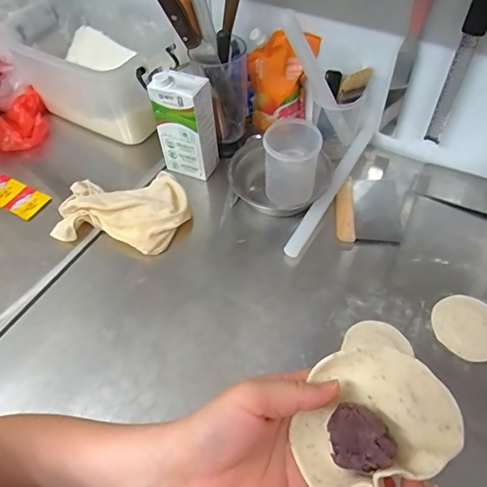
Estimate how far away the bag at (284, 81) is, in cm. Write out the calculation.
Edge pixels: (283, 32), (261, 132)
Physical span ≈ 20.5 cm
Span in pixels = √((283 − 261)² + (132 − 32)²) = 102 px
Focal length ≈ 440 px
Distance from the camera = focal length × physical span / span in pixels = 440 × 20.5 / 102 = 88.4 cm
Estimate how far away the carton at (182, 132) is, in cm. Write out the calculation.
Edge pixels: (176, 71), (190, 177)
Physical span ≈ 19.9 cm
Span in pixels = √((190 − 176)² + (177 − 71)²) = 107 px
Distance from the camera = focal length × physical span / span in pixels = 440 × 19.9 / 107 = 81.8 cm
